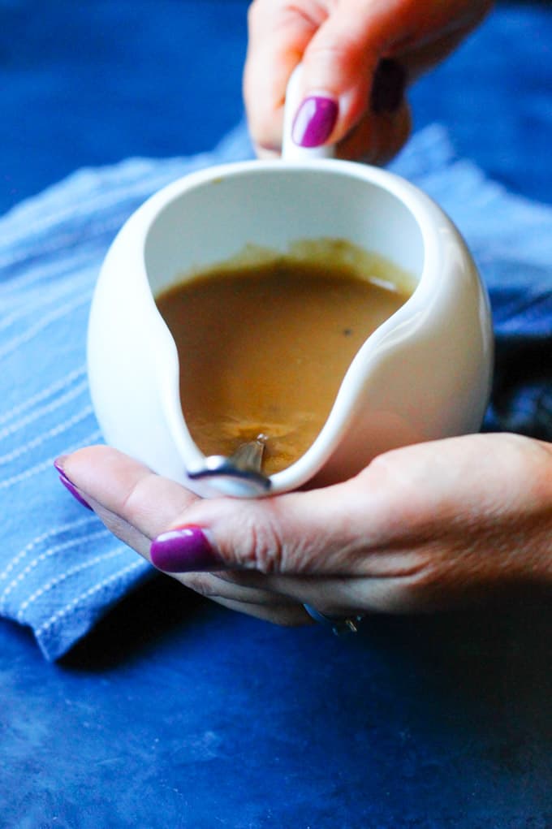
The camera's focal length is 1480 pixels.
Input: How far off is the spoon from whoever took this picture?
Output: 13.7 inches from the camera.
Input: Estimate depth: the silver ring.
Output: Somewhere near 17.6 inches.
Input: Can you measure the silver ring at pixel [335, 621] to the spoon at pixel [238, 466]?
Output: I get 4.5 inches.
